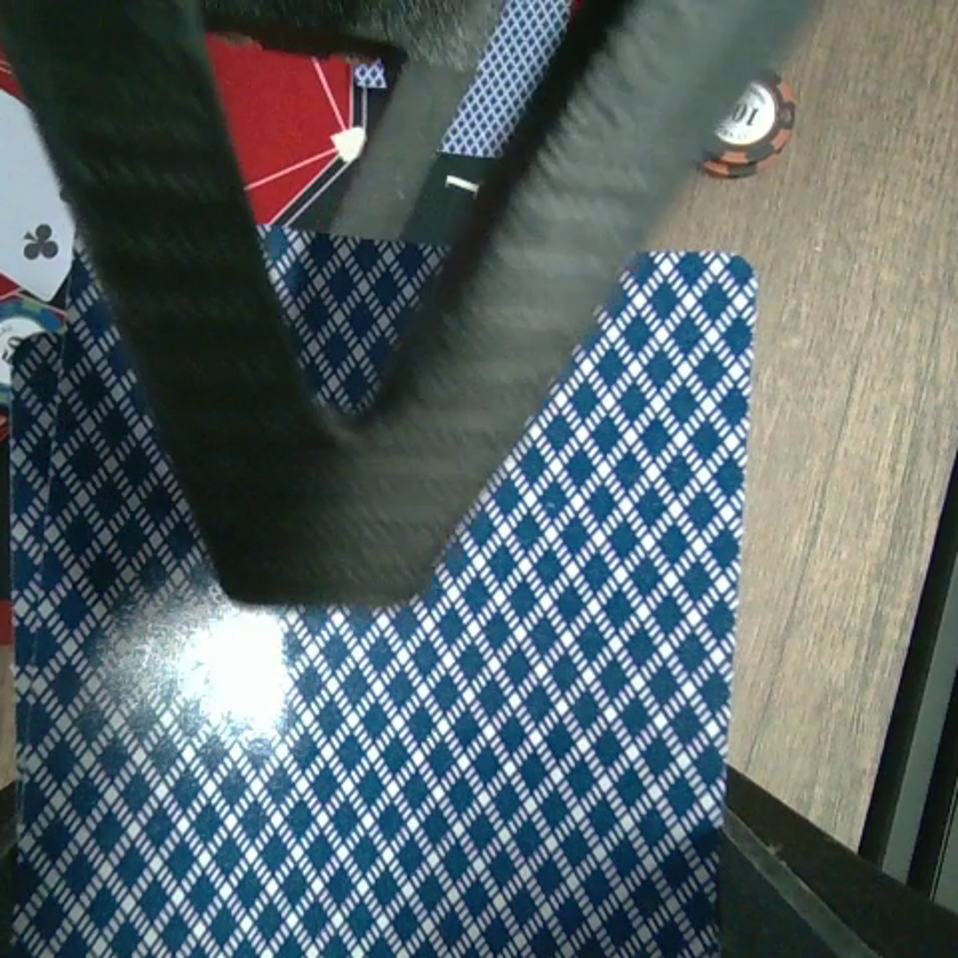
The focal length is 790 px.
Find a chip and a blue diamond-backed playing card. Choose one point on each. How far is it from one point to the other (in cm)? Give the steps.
Chip: at (755, 130), depth: about 28.6 cm
Blue diamond-backed playing card: at (479, 767), depth: about 6.7 cm
Gap in the image plane: about 20.4 cm
Depth gap = 28.6 - 6.7 = 21.9 cm
Total distance = sqrt(gap in the image plane^2 + depth gap^2) = sqrt(20.4^2 + 21.9^2) = 29.9 cm
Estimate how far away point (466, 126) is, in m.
0.30
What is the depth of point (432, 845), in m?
0.07
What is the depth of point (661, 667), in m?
0.07
